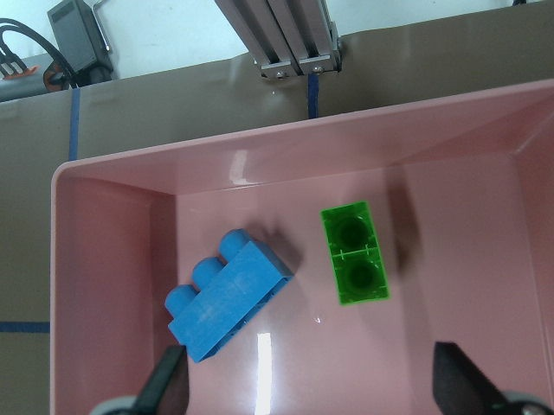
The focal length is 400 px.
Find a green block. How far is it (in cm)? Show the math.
Position in the image: (352, 242)
Edge pixels: (344, 204), (365, 301)
Size in the image = √((365 - 344)² + (301 - 204)²) = 99 px
Real size ≈ 6.5 cm
Depth = focal length · real size / size in the image = 400 · 6.5 / 99 = 26.3 cm
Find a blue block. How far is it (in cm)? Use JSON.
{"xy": [235, 289], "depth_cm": 30.0}
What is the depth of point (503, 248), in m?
0.29
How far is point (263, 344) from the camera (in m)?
0.33
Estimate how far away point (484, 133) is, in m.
0.26
